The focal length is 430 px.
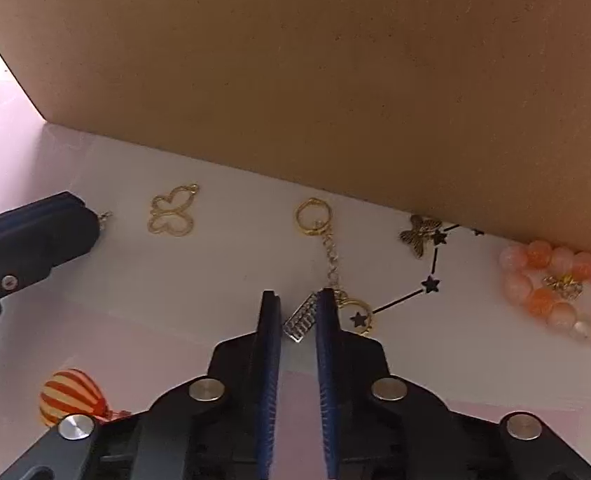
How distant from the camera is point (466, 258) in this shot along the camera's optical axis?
0.483 feet

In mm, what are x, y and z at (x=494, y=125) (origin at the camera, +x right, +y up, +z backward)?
(53, 29, -102)

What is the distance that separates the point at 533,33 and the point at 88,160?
17.6cm

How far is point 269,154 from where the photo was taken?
0.502ft

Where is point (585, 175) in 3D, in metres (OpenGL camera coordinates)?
(0.085, 0.017, -0.104)

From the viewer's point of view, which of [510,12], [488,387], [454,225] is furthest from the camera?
[454,225]

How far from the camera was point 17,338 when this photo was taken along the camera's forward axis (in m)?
0.14

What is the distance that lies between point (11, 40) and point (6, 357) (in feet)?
0.42

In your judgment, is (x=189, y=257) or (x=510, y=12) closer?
(x=510, y=12)

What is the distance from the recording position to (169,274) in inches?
5.96

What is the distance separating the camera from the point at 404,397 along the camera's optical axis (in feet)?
0.28

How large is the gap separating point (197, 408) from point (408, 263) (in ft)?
0.30

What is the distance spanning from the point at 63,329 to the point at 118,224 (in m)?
0.05

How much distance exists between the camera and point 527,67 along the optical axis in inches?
3.20

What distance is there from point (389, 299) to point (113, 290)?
99 millimetres

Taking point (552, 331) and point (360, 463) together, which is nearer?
point (360, 463)

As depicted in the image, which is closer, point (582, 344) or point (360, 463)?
point (360, 463)

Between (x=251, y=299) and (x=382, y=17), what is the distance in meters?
0.10

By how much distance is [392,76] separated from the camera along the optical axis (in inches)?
3.95

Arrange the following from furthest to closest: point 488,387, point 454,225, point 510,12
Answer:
point 454,225 > point 488,387 > point 510,12

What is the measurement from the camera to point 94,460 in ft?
0.23

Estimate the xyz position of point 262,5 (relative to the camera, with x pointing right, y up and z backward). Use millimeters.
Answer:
(-8, 56, -92)

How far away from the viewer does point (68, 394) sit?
135 mm
